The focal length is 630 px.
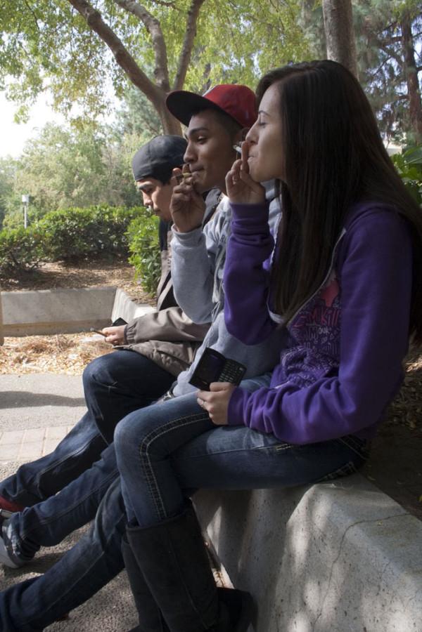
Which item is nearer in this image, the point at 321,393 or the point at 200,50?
the point at 321,393

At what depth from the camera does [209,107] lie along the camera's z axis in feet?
8.63

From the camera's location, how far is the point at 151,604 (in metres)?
1.95

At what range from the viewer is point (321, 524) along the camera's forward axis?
163 centimetres

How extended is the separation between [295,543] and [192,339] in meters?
1.25

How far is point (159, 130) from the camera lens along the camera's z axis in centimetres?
4425

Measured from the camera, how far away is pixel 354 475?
72.0 inches

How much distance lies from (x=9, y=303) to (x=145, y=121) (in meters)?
37.1

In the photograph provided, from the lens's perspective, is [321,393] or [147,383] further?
[147,383]

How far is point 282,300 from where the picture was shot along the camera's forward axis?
1.94m

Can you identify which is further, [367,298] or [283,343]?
[283,343]

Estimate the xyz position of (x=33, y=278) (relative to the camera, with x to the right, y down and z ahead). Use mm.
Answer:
(-2818, -597, 9992)

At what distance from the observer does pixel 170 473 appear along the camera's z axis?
1905 mm

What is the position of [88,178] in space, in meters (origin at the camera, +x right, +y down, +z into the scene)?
(-8.49, -9.51, 43.56)

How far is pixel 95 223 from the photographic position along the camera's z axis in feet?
36.3

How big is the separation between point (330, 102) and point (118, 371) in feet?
4.91

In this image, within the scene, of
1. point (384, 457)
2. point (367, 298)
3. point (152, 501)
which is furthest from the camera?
point (384, 457)

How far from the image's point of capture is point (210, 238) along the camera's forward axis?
2629 millimetres

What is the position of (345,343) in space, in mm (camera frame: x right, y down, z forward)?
(351, 73, 1644)

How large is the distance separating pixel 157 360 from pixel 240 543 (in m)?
0.93

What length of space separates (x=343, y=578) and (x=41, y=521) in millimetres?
1496

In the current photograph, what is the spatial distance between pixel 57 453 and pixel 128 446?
1.10 m

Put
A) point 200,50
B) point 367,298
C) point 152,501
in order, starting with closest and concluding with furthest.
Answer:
1. point 367,298
2. point 152,501
3. point 200,50
